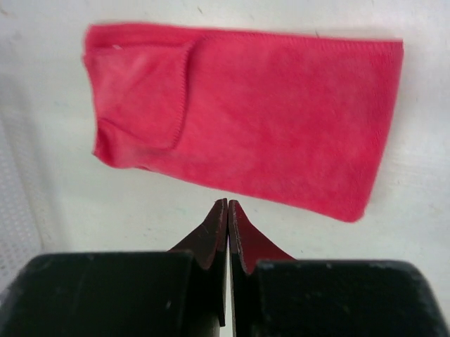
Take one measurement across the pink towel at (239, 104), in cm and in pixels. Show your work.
Real size ≈ 15.0 cm
Edges: (234, 191), (245, 31)
Size in the image = √((245 − 234)² + (191 − 31)²) = 160 px
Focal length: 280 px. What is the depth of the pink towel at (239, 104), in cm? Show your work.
Depth = focal length × real size ÷ size in the image = 280 × 15.0 ÷ 160 = 26.2 cm
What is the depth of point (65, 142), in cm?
37.5
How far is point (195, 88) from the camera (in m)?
0.27
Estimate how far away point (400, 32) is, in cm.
20.2
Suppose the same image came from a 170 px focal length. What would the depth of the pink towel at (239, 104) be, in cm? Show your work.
Depth = focal length × real size ÷ size in the image = 170 × 15.0 ÷ 160 = 15.9 cm
